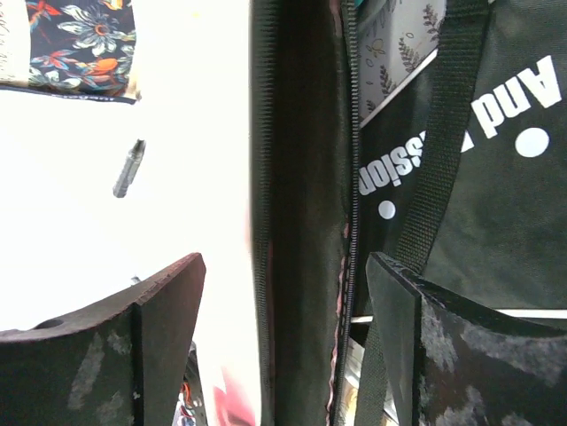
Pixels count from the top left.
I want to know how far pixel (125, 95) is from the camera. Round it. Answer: 57 cm
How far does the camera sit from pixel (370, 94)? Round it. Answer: 22 cm
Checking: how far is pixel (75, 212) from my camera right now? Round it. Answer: 69 cm
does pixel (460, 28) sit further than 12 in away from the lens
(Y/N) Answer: N
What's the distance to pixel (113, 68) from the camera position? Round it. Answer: 51 cm
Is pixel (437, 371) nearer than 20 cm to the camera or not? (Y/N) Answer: Y
